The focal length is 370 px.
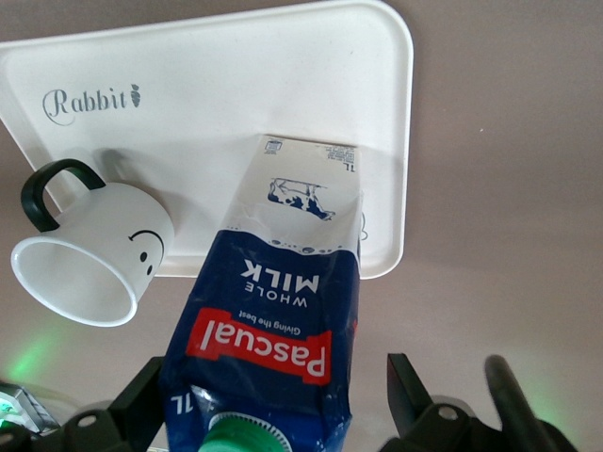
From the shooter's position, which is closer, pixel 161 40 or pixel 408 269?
pixel 161 40

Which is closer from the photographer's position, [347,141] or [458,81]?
[458,81]

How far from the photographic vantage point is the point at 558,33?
210mm

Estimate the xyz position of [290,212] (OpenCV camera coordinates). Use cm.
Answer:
(-0.7, -0.8, 20.0)

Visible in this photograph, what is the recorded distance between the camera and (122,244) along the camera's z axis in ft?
0.883

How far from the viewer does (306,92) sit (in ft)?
0.813

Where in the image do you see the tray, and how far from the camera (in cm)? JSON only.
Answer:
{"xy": [236, 85], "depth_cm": 25.2}

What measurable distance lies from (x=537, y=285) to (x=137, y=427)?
34.0cm

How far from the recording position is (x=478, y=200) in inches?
11.15

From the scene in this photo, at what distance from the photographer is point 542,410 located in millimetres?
449

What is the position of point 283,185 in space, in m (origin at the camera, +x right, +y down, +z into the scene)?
(-0.012, -0.025, 0.217)

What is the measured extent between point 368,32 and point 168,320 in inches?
14.96

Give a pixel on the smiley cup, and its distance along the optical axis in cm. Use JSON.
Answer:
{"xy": [104, 259], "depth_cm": 25.2}

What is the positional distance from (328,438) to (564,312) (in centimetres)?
32.8

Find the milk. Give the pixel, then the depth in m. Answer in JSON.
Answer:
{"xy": [283, 282], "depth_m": 0.161}

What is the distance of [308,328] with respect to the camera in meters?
0.144

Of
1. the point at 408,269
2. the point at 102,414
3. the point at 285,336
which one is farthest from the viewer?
the point at 408,269

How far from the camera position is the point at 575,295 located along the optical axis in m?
0.329

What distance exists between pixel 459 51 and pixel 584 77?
78 mm

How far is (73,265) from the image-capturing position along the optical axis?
1.000 ft
